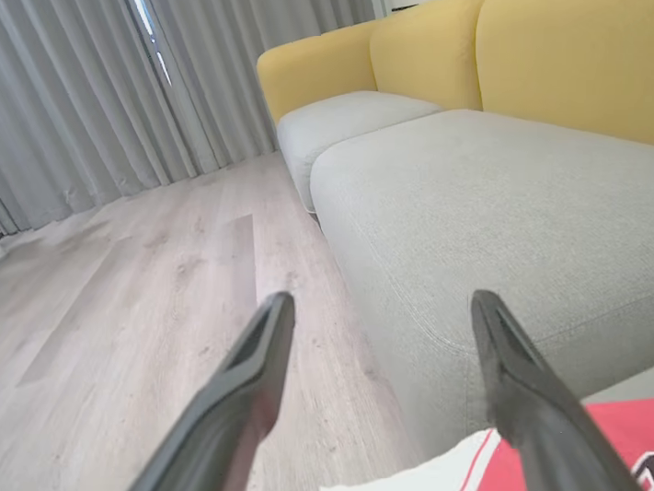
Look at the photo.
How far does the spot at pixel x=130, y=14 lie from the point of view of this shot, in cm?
300.1 cm

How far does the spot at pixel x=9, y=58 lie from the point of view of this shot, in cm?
297.5 cm

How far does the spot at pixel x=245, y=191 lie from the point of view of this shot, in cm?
258.7 cm

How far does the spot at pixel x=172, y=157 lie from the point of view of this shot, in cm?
331.2 cm

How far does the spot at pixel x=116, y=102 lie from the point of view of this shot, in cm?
315.7 cm

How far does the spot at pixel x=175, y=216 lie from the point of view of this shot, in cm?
252.3 cm

